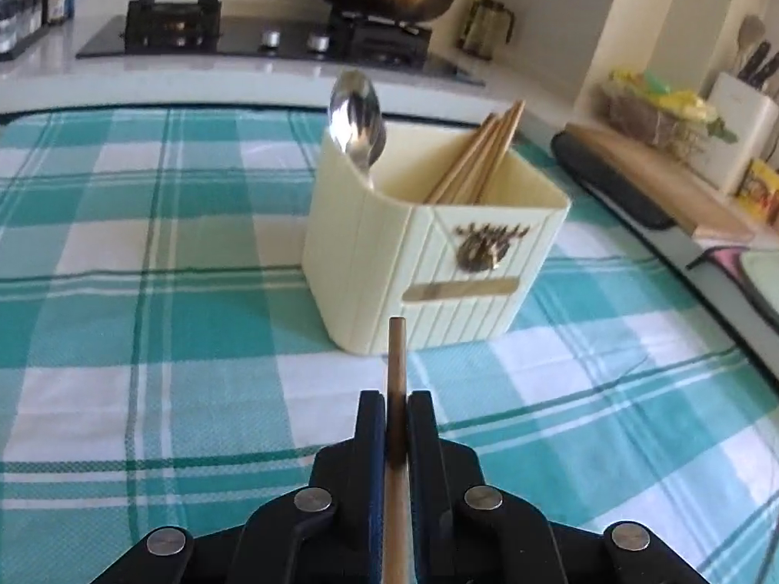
Would the metal spoon at (x=354, y=114) make it through a 7 centimeters-wide passage?
A. Yes B. No
A
How far into the scene is the cream utensil holder, counting from the camera?
A. 30.5 centimeters B. 10.0 centimeters C. 53.3 centimeters D. 17.4 centimeters
A
how far between the cream utensil holder at (x=456, y=270) and the wooden board at (x=657, y=177)
A. 52.2 centimeters B. 87.0 centimeters
A
